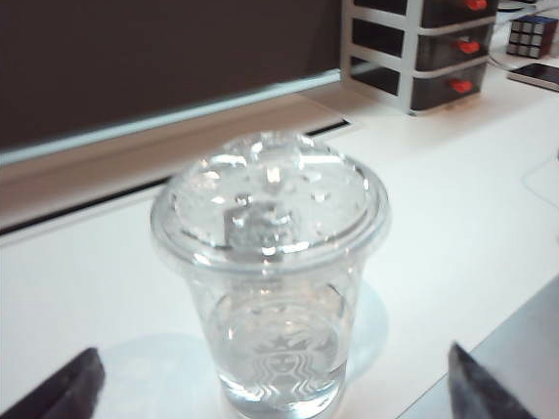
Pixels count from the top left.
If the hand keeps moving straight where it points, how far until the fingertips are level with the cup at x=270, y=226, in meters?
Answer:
0.069 m.
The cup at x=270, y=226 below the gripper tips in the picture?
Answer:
No.
